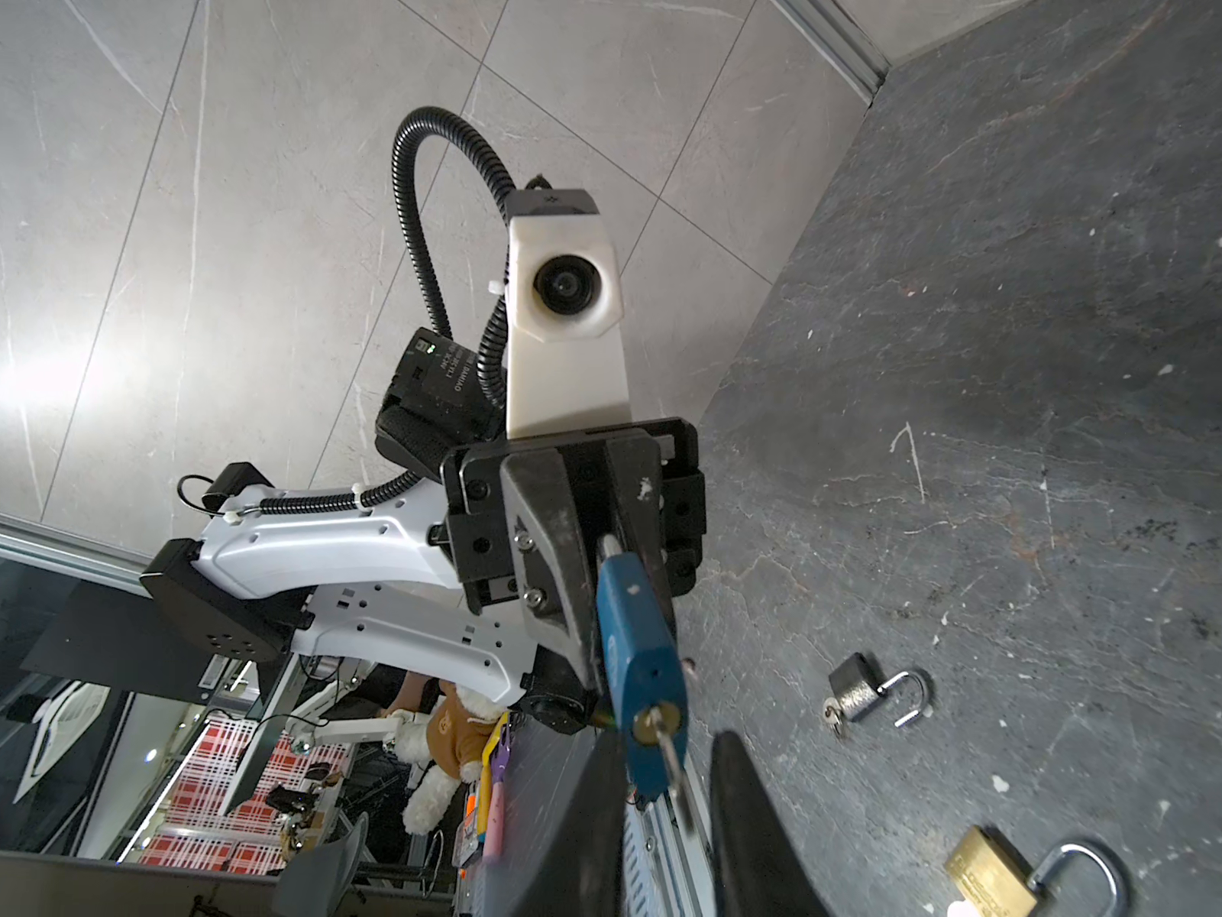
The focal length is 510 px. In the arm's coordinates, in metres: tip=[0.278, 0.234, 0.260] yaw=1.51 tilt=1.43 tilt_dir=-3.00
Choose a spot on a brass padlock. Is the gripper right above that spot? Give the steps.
Brass padlock: at (993, 864)
Spot straight below the gripper: below the picture
Error right in the picture: about -0.064 m
Error up in the picture: about 0.025 m
Picture right, in the arm's axes = (cos(yaw), sin(yaw)) = (cos(1.51), sin(1.51)) = (0.061, 0.998)
Picture up, in the arm's axes = (-sin(yaw), cos(yaw)) = (-0.998, 0.061)
Move = error right * picture right + error up * picture up = -0.064 * (0.061, 0.998) + 0.025 * (-0.998, 0.061) = (-0.029, -0.062) m
Goal = tip + move = (0.278, 0.234) + (-0.029, -0.062) = (0.249, 0.172) m
Distance to move = sqrt((-0.029)^2 + (-0.062)^2) = 0.068 m
Lined up (within 0.02 m)? 0.068 >= 0.02, so no
